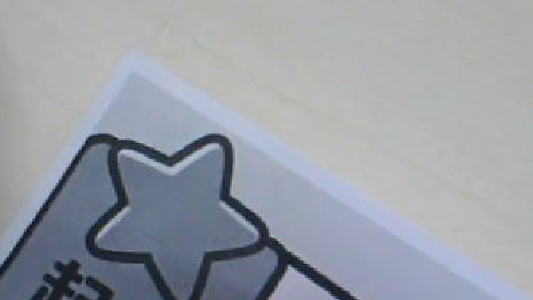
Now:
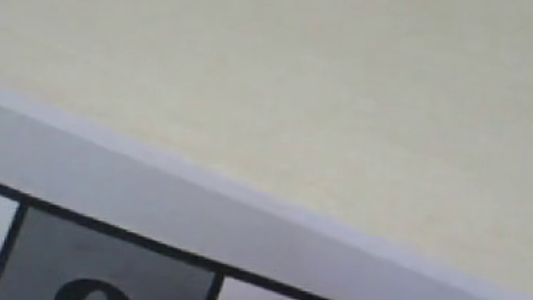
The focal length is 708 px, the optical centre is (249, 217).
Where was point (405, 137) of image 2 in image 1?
out of view
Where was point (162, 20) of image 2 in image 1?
out of view
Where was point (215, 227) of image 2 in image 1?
out of view
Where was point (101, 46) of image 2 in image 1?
out of view
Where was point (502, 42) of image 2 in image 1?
out of view
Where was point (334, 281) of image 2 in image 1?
out of view
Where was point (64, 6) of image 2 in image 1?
out of view
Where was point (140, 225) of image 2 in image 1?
out of view
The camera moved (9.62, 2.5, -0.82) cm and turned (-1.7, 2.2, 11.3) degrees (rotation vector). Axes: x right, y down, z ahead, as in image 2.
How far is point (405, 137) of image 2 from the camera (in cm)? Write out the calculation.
In image 1: out of view, so can't triangulate
Depth by eye ~ 15.0 cm
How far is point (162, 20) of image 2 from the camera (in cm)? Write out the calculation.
In image 1: out of view, so can't triangulate
Depth by eye ~ 15.6 cm
